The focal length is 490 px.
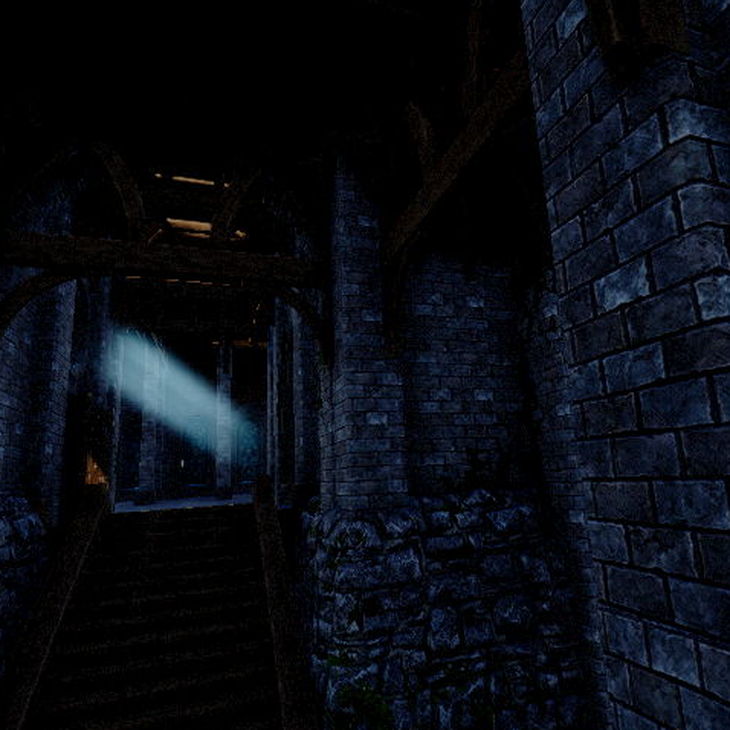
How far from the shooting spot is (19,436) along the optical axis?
8.45 meters

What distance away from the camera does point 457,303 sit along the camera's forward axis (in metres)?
7.90

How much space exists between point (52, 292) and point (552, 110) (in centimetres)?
972

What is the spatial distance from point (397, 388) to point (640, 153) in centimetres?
512

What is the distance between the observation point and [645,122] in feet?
6.62

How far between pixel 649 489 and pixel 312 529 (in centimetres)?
663

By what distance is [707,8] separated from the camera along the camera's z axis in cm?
206

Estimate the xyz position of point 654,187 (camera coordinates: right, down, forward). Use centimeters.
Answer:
(120, -73, 196)

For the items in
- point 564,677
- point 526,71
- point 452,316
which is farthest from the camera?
point 452,316

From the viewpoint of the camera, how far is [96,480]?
12.2 meters

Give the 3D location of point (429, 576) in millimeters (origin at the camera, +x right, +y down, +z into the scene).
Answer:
(852, 2734, 6205)

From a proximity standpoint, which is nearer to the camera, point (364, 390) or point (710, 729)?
point (710, 729)

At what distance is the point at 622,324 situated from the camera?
210 centimetres

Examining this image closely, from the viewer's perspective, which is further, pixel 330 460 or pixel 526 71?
pixel 330 460

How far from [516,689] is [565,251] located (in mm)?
6067

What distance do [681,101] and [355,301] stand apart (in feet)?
17.6

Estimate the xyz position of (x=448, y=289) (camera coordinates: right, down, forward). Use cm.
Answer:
(138, -122, 790)

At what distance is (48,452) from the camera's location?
898 centimetres

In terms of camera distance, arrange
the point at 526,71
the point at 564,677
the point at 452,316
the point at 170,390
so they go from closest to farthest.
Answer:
the point at 526,71 < the point at 564,677 < the point at 452,316 < the point at 170,390

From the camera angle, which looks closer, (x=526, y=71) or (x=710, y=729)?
(x=710, y=729)

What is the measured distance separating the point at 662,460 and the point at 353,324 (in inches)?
211

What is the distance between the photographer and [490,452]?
7458 millimetres

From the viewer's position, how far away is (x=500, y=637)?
6.30m
